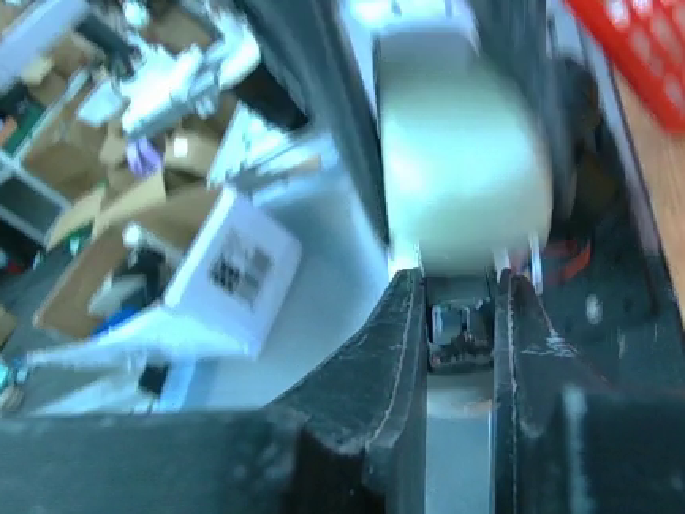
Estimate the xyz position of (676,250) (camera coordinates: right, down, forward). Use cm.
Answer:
(21.1, -0.3, 40.2)

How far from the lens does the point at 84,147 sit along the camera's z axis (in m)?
3.69

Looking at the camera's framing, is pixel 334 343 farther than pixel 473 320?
Yes

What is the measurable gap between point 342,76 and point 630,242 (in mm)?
352

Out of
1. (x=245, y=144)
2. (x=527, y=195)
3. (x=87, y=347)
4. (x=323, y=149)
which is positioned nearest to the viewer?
(x=527, y=195)

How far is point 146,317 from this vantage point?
23.56 inches

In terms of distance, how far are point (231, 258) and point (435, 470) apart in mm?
286

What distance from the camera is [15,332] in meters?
3.79

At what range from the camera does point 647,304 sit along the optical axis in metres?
0.39

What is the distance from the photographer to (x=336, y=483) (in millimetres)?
47

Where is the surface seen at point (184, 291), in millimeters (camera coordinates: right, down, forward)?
(-127, 28, 594)

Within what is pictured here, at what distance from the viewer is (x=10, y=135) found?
13.077 ft

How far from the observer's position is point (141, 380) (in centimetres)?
71.3

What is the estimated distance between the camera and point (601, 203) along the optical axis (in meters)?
0.45

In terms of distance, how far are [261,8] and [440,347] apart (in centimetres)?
7.1

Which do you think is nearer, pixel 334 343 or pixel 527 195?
pixel 527 195

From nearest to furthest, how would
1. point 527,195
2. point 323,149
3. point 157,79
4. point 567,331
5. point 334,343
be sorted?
1. point 527,195
2. point 567,331
3. point 334,343
4. point 323,149
5. point 157,79

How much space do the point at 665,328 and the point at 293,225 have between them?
45.2cm

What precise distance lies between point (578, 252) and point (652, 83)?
0.12 meters

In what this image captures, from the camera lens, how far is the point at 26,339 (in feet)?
11.98

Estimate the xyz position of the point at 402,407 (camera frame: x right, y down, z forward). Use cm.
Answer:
(0.7, 1.8, 8.1)

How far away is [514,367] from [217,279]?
1.781 ft

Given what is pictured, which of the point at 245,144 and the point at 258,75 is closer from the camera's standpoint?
the point at 258,75
